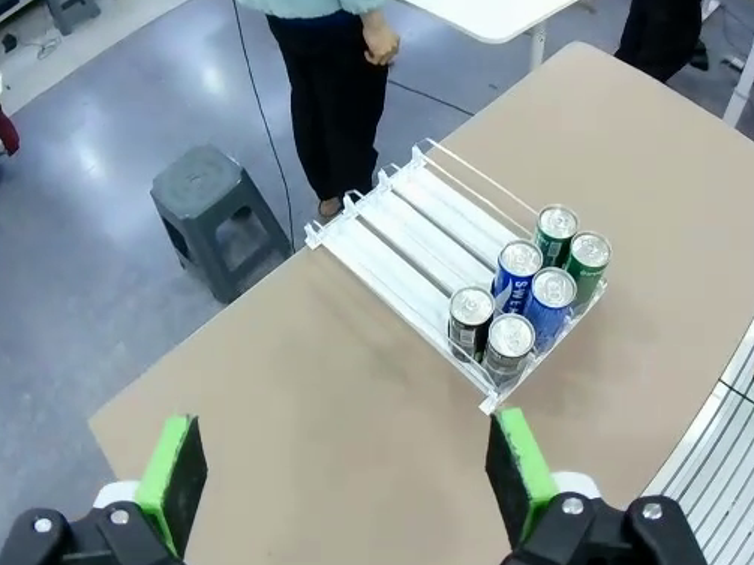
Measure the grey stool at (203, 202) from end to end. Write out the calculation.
Physical span ≈ 44.9 cm
Edge pixels: (176, 161), (249, 270)
Apparent span = √((249 − 176)² + (270 − 161)²) = 131 px
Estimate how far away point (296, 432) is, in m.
0.669
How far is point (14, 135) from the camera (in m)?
2.298
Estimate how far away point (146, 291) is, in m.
1.910
